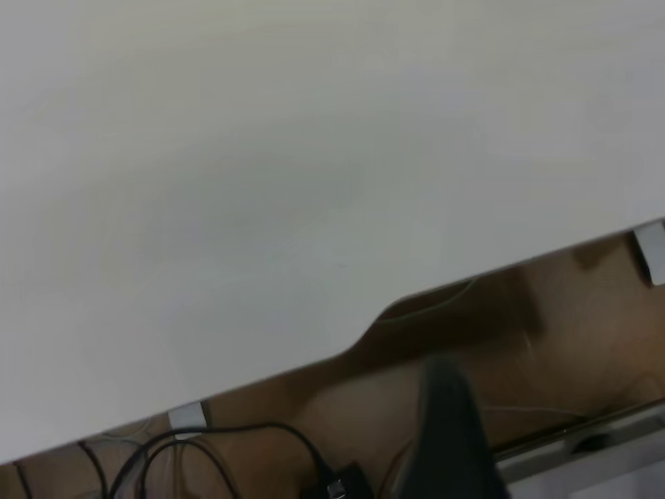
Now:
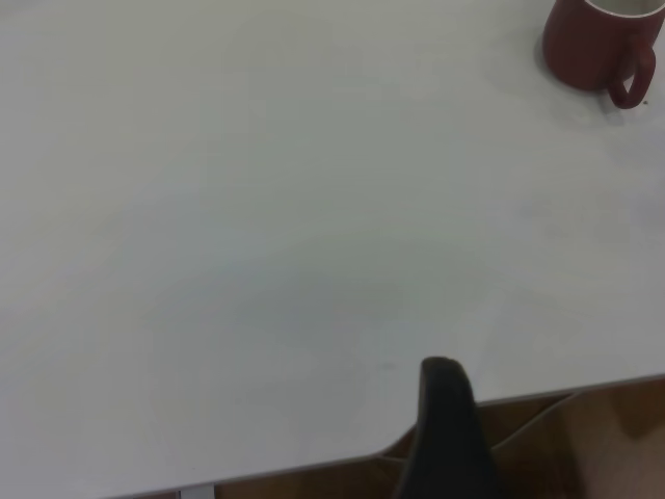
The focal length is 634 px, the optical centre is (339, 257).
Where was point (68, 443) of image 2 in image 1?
[21, 393]
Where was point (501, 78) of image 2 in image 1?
out of view
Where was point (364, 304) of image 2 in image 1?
[307, 205]
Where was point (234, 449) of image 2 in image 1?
[195, 373]
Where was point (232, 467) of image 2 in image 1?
[196, 390]
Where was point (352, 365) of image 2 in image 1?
[303, 271]
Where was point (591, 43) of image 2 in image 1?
out of view
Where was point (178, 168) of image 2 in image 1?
[77, 78]
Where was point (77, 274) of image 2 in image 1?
out of view
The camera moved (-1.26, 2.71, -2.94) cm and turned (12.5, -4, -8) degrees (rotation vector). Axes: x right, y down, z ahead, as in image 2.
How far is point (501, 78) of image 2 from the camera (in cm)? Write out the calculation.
Same point in image 1: out of view, so can't triangulate
Estimated depth ≈ 60.4 cm
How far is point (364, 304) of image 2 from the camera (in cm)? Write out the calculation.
Same point in image 1: (307, 205)
Lens distortion: small
Corrected for the turn = (307, 205) rotated by (-12.5, 4, 8) degrees = (349, 343)
Shift in y = 343 - 304 = 39 px
Pixels from centre = 343 - 257 = 86 px
Depth = (focal length · move down - pixels from centre · move ahead) / shift = (634 · 2.71 - 86 · (-2.94)) / 39 = (1718.14 - (-252.84)) / 39 = 1970.98 / 39 = 50.5 cm
